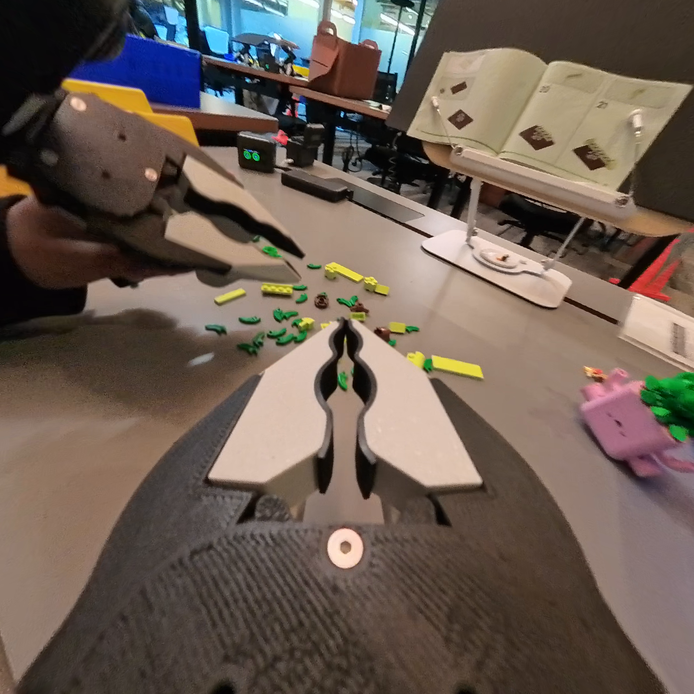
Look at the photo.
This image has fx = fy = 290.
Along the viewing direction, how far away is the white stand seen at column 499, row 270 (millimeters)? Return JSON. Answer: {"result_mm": 460}
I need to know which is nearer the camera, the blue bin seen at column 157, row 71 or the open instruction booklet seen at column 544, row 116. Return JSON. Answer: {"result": "open instruction booklet"}
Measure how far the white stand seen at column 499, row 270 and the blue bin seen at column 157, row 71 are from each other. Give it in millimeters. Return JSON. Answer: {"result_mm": 835}
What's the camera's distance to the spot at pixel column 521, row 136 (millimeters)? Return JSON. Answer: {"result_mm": 344}
